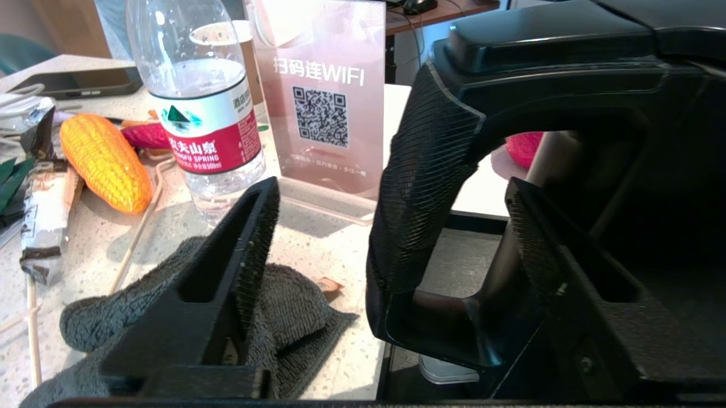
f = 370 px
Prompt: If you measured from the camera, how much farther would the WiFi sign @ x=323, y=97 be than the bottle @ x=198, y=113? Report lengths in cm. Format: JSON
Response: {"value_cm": 3.9}

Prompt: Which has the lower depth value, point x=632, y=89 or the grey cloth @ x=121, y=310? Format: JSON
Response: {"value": "point x=632, y=89"}

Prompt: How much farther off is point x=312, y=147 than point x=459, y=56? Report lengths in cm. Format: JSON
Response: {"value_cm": 21.3}

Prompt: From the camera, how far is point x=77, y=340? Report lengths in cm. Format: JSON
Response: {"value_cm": 18.5}

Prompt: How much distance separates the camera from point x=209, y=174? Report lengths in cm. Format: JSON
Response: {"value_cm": 26.0}

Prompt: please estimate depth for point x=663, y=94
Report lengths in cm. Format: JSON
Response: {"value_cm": 8.2}

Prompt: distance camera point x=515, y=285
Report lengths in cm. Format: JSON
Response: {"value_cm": 13.4}

